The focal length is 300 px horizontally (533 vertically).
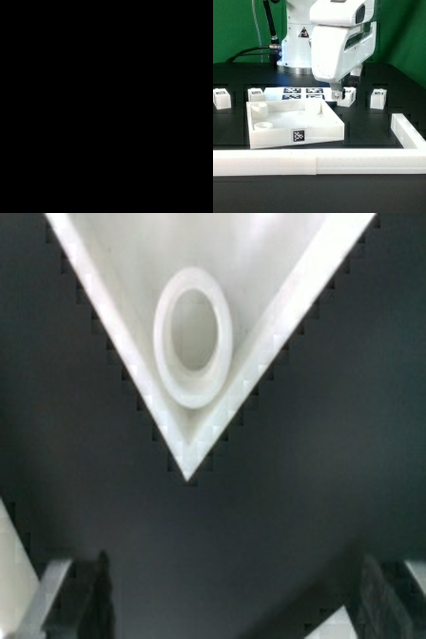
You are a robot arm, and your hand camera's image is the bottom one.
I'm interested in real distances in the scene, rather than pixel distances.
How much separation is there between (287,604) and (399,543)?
7.1 cm

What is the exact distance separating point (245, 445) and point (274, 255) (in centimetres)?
5.7

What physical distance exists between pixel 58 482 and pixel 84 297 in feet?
0.19

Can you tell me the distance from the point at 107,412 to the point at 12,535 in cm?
6.1

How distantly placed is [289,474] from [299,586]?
0.04 meters

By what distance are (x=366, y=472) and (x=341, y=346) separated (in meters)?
0.04

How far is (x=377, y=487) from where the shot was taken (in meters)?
0.17

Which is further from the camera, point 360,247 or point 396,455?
point 396,455

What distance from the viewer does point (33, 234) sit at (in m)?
0.14

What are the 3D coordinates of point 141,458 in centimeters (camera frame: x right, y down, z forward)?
(-4.0, 1.1, 16.0)

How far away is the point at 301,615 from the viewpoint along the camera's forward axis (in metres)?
0.18

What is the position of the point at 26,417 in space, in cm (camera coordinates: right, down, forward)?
(-9.6, -0.2, 15.2)

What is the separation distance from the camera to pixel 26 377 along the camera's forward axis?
0.15 meters

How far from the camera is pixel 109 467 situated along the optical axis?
0.523 feet

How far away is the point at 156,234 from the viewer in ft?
0.47

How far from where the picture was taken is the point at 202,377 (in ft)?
0.48

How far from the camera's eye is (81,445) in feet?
0.51

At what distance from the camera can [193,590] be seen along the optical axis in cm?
17.5

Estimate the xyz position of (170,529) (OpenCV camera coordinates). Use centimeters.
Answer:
(-2.6, 3.4, 16.8)

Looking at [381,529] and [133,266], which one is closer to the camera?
[133,266]
